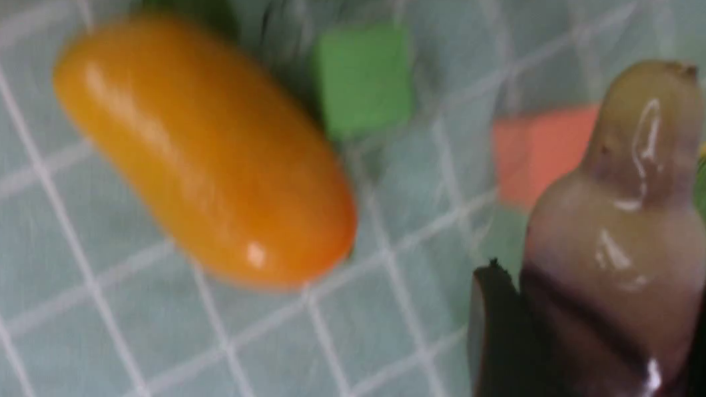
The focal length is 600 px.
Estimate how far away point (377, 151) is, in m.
0.274
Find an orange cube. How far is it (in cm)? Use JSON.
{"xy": [538, 141], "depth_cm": 25.2}
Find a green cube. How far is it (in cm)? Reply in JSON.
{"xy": [361, 52], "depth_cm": 23.0}
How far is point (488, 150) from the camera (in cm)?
28.7
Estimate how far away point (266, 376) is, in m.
0.274
